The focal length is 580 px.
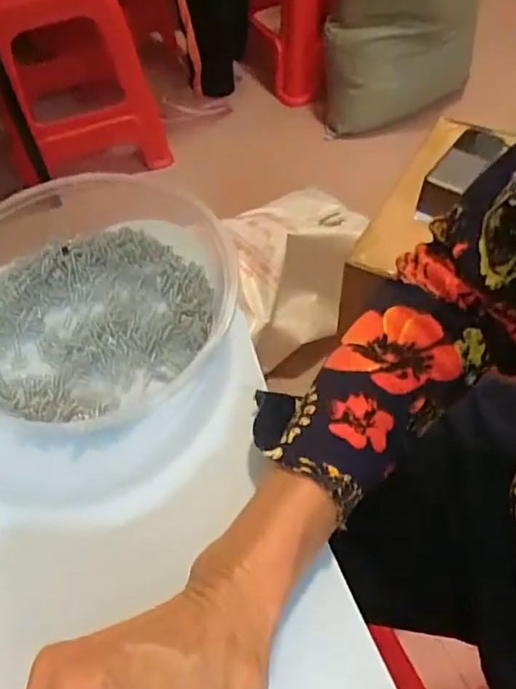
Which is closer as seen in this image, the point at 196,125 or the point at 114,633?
the point at 114,633

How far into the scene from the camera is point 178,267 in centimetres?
38.6

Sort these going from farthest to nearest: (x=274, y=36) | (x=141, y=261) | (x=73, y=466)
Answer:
(x=274, y=36) → (x=141, y=261) → (x=73, y=466)

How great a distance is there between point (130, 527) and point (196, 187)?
1.499m

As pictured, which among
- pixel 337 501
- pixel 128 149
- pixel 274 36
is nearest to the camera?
pixel 337 501

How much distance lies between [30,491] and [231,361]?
0.445 feet

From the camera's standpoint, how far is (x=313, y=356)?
1.131m

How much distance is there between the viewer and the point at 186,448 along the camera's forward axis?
12.73 inches

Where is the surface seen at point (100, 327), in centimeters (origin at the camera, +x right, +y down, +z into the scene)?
(-9.9, -1.1, 36.0)

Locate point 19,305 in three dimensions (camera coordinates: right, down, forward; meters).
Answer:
(-0.157, -0.025, 0.373)

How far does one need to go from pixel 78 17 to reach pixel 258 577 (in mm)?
1543

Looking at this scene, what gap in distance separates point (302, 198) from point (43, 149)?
697mm

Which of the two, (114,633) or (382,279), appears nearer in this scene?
(114,633)

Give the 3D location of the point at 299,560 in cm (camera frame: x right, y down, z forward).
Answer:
(1.8, 9.3, 24.8)

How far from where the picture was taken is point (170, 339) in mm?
357

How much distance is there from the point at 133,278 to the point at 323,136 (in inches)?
55.84

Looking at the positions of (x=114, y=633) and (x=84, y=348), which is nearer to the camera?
(x=114, y=633)

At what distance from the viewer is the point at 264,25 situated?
1.896 meters

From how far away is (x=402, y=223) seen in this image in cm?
78.1

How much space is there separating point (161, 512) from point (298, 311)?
84.3cm

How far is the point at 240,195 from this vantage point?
1754mm

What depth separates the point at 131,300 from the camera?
1.232ft

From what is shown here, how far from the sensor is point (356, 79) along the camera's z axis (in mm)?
1530
